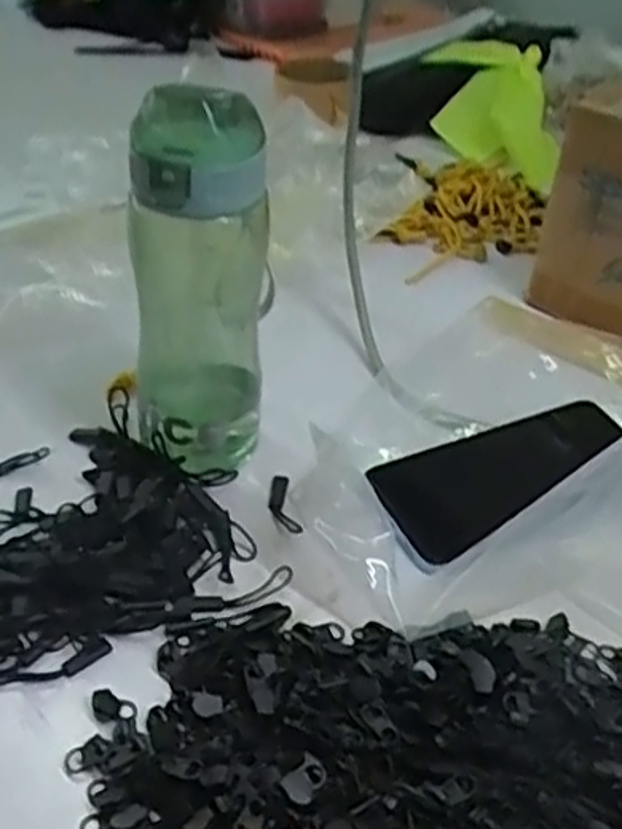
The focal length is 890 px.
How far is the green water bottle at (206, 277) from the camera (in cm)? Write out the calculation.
Edges: (193, 84), (203, 472)
Real size ≈ 20.5 cm
Size in the image = √((203 - 193)² + (472 - 84)²) = 388 px
Distance = focal length · real size / size in the image = 890 · 20.5 / 388 = 47.0 cm
